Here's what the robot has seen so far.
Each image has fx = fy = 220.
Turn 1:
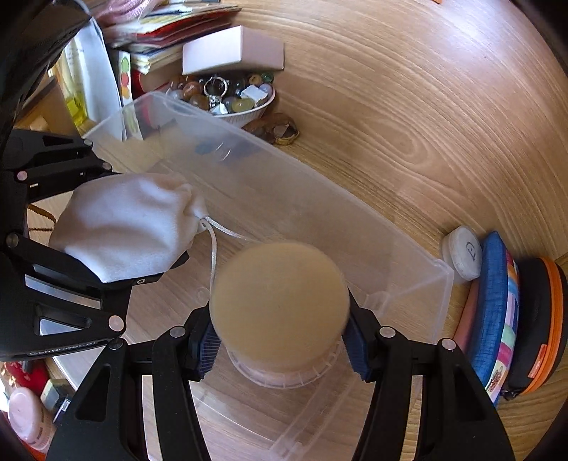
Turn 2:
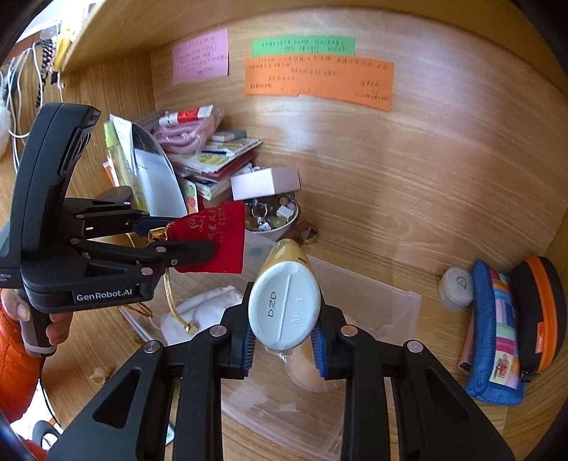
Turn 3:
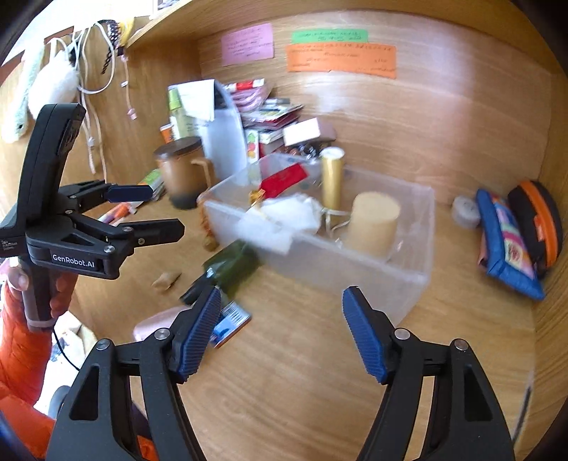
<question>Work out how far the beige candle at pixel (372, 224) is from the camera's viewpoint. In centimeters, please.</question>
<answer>20.9</answer>
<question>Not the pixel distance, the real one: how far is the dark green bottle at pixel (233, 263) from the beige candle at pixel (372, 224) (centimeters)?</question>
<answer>15.0</answer>
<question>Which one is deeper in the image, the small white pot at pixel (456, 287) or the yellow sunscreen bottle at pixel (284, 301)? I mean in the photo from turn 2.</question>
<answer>small white pot</answer>
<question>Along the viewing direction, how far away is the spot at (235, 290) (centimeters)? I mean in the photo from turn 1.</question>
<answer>8.3</answer>
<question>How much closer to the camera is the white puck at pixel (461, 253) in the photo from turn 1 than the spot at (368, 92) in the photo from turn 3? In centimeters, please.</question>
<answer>12.4</answer>
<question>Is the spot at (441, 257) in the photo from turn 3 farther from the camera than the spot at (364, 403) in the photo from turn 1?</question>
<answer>yes</answer>
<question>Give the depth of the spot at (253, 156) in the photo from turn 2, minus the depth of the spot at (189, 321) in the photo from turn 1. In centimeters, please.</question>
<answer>24.7</answer>
